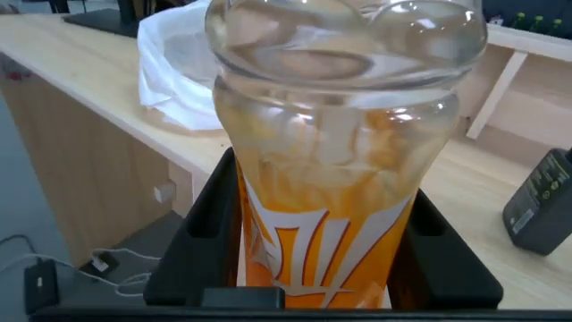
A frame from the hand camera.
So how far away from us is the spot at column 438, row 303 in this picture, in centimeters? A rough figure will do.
6 cm
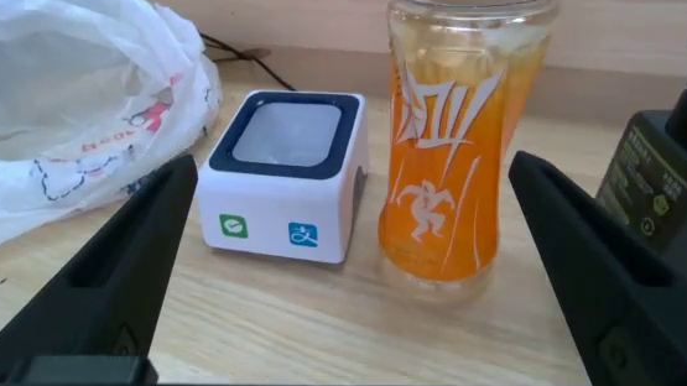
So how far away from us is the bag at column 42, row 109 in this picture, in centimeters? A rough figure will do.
44 cm
